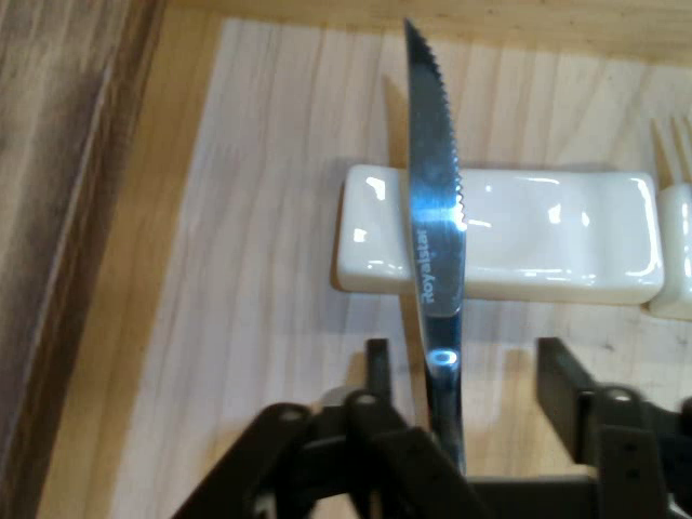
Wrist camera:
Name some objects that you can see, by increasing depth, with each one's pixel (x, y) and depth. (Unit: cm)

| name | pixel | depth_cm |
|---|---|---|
| white ceramic cutlery rest | [532, 235] | 21.6 |
| silver serrated knife | [437, 225] | 21.7 |

